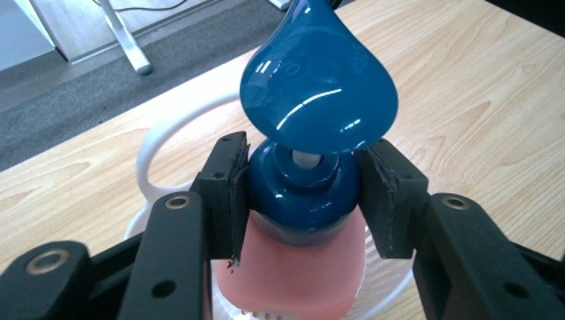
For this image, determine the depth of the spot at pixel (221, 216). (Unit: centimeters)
7.8 centimeters
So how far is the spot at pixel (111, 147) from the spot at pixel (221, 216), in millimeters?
253 millimeters
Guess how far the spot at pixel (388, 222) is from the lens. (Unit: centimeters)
7.9 centimeters
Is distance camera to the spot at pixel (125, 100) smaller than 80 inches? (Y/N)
Y
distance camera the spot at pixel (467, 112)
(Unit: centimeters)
28.2 centimeters
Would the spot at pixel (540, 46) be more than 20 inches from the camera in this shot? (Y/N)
N
